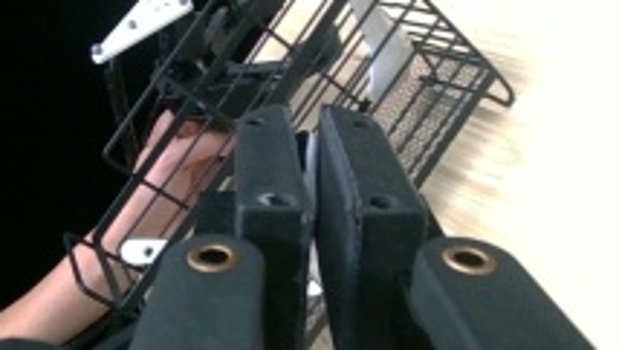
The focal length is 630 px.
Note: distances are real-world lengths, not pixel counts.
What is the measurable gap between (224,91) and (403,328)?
1.206 feet

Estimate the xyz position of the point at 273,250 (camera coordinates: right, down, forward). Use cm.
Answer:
(-0.5, 0.9, 7.9)

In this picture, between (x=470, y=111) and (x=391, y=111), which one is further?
(x=391, y=111)

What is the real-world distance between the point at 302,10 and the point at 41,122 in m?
0.778

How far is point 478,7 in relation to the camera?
41.2cm

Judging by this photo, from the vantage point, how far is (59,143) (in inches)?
47.22

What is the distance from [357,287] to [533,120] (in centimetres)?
28.6

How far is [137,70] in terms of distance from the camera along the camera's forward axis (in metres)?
1.187

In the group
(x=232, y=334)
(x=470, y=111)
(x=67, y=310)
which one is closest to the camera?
(x=232, y=334)

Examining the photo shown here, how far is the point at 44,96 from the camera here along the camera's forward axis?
114.5cm

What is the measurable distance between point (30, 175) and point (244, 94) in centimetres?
92.8

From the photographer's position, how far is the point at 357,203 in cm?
7.9

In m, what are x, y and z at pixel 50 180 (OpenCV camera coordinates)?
(-0.521, 0.013, 1.223)

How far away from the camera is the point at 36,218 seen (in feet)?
4.070

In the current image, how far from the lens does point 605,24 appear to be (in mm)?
335

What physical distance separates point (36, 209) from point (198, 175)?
0.916m

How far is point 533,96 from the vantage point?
1.136ft

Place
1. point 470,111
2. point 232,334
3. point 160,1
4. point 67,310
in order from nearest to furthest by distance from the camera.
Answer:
point 232,334 < point 470,111 < point 160,1 < point 67,310

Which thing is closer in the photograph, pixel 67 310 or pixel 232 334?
pixel 232 334

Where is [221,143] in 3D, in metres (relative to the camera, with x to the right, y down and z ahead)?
(-0.063, -0.023, 0.443)

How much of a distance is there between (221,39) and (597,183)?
0.279 m

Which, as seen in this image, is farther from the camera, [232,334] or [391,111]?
[391,111]

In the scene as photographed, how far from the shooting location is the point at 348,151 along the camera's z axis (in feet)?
0.299
